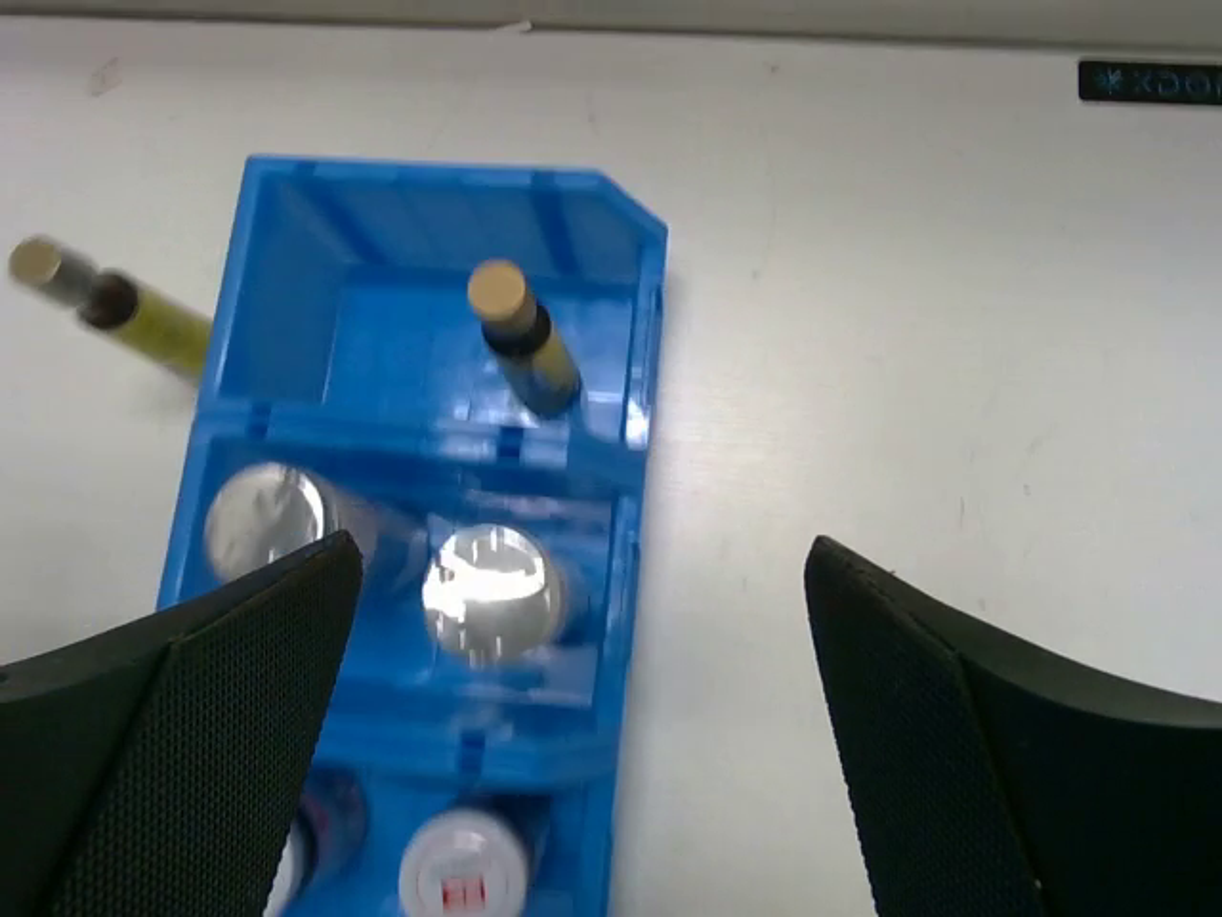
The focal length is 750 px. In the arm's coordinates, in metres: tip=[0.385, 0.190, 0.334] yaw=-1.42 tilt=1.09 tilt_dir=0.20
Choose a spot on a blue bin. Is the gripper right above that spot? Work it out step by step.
Blue bin: pixel (354, 373)
Going straight down, the gripper lands at: (647, 602)
Offset right in the picture ≈ -0.198 m
Offset up in the picture ≈ 0.150 m
Picture right, in the arm's axes = (cos(yaw), sin(yaw)) = (cos(-1.42), sin(-1.42)) = (0.150, -0.989)
Picture up, in the arm's axes = (-sin(yaw), cos(yaw)) = (0.989, 0.150)
Move = offset right × picture right + offset up × picture up = -0.198 × (0.150, -0.989) + 0.150 × (0.989, 0.150) = (0.119, 0.218) m
New position = tip + move = (0.385, 0.190) + (0.119, 0.218) = (0.504, 0.408) m
Distance to move = √(0.119² + 0.218²) = 0.248 m
Lined up (within 0.02 m)? 0.248 ≥ 0.02, so no
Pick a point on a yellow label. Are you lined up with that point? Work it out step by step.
Yellow label: pixel (167, 333)
Going straight down, the gripper lands at: (647, 602)
Offset right in the picture ≈ -0.283 m
Offset up in the picture ≈ 0.153 m
Picture right, in the arm's axes = (cos(yaw), sin(yaw)) = (cos(-1.42), sin(-1.42)) = (0.150, -0.989)
Picture up, in the arm's axes = (-sin(yaw), cos(yaw)) = (0.989, 0.150)
Move = offset right × picture right + offset up × picture up = -0.283 × (0.150, -0.989) + 0.153 × (0.989, 0.150) = (0.109, 0.303) m
New position = tip + move = (0.385, 0.190) + (0.109, 0.303) = (0.494, 0.493) m
Distance to move = √(0.109² + 0.303²) = 0.322 m
Lined up (within 0.02 m)? 0.322 ≥ 0.02, so no
